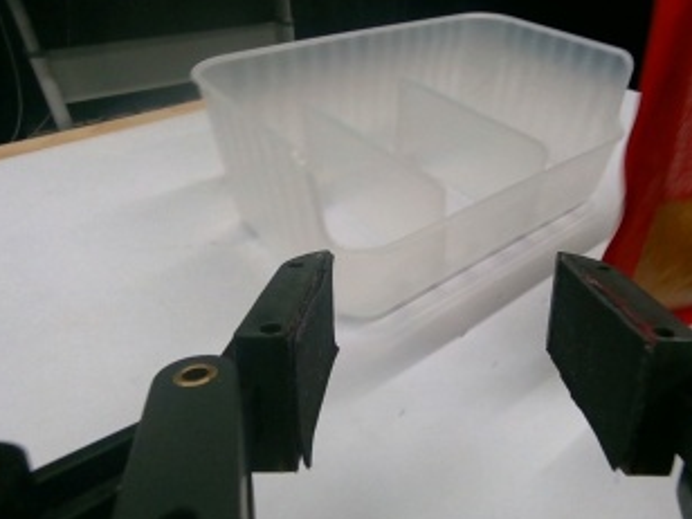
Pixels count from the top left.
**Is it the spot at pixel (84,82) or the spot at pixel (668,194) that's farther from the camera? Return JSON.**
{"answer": "spot at pixel (84,82)"}

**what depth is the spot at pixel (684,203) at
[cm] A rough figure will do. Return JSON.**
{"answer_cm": 16}

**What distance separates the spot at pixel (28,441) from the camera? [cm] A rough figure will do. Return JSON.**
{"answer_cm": 20}

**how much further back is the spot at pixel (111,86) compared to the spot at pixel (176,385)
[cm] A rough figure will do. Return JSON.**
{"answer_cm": 152}

